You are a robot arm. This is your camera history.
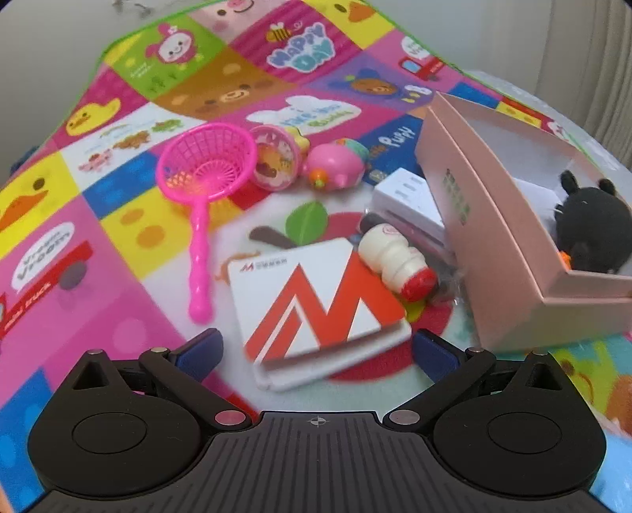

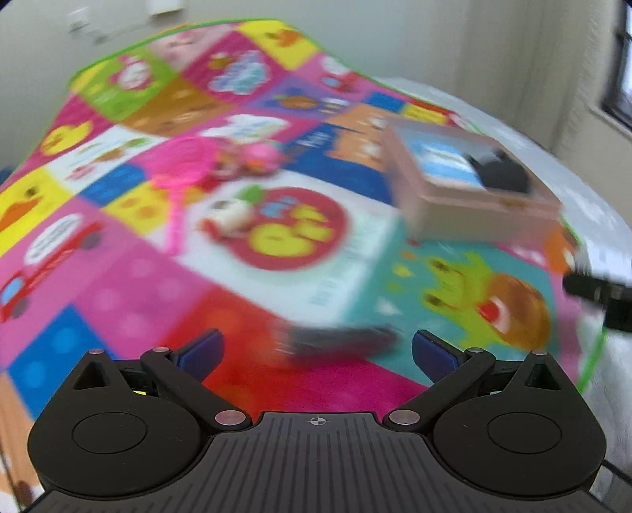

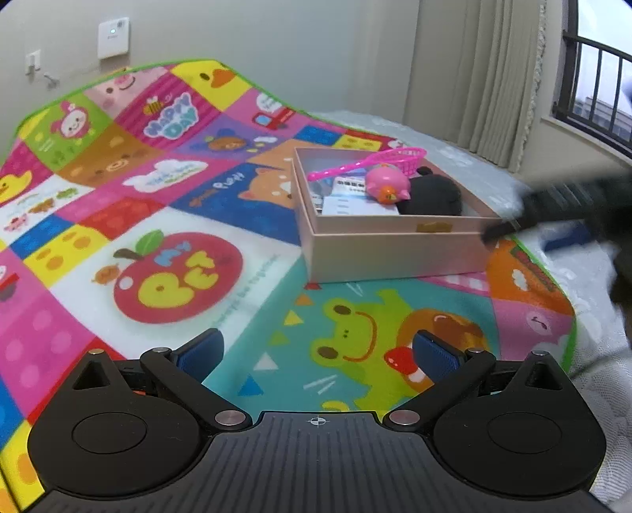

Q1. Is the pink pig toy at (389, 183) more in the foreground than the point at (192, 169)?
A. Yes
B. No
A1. A

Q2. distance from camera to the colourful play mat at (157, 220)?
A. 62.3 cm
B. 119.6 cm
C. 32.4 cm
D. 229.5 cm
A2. C

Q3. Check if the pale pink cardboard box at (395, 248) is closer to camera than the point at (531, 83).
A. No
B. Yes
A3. B

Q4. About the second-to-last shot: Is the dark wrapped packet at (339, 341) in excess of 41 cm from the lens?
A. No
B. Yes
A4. A

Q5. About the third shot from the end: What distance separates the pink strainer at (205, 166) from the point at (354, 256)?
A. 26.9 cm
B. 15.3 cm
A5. B

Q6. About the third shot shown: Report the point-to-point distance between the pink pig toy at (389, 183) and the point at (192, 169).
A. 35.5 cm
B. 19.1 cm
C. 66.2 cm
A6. A

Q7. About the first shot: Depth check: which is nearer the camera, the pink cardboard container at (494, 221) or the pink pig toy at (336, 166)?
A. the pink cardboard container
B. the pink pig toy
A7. A

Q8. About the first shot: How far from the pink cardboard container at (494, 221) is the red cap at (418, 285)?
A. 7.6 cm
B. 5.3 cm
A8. B

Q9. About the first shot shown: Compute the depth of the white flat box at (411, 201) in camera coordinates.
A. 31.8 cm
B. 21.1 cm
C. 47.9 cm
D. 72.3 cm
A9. B

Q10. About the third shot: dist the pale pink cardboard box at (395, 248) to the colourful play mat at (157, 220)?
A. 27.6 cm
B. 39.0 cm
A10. A

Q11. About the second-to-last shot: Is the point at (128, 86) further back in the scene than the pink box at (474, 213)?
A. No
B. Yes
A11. B

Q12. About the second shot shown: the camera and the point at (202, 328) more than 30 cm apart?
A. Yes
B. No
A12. B

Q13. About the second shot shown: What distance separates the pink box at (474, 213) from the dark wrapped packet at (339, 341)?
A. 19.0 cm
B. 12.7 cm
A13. A

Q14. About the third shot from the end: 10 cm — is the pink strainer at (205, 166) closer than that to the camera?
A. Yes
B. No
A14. B

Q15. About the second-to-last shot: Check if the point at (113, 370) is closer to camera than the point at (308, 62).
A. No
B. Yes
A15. B

